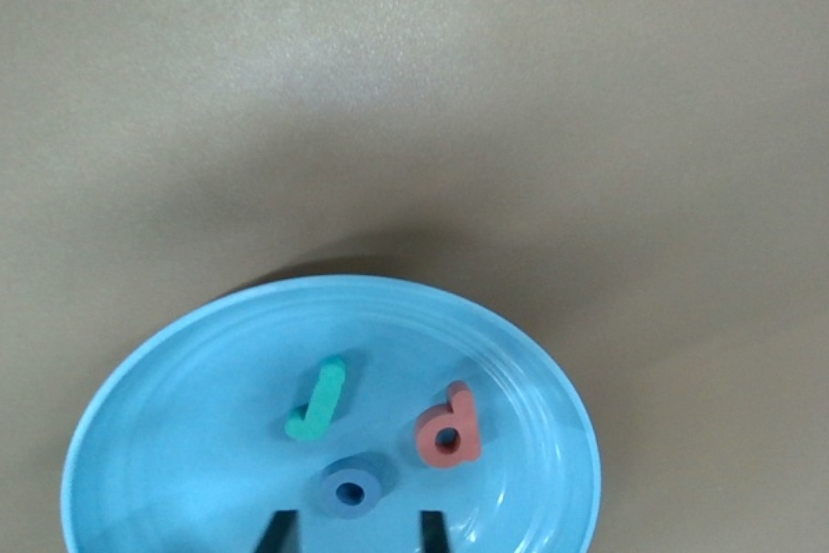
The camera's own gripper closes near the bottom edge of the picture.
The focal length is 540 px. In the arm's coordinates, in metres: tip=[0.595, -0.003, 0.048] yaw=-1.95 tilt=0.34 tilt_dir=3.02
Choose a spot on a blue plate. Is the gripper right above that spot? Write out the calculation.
Blue plate: at (183, 466)
Spot straight below the gripper: (353, 446)
Error right in the image ~ -0.065 m
Error up in the image ~ -0.001 m
Image right, in the arm's axes = (cos(yaw), sin(yaw)) = (cos(-1.95), sin(-1.95)) = (-0.370, -0.929)
Image up, in the arm's axes = (-sin(yaw), cos(yaw)) = (0.929, -0.370)
Move = error right * image right + error up * image up = -0.065 * (-0.370, -0.929) + (-0.001) * (0.929, -0.370) = (0.023, 0.061) m
New position = tip + move = (0.595, -0.003) + (0.023, 0.061) = (0.618, 0.058) m
Length of the move = sqrt(0.023**2 + 0.061**2) = 0.065 m
Lined up (within 0.02 m)? 0.065 >= 0.02, so no
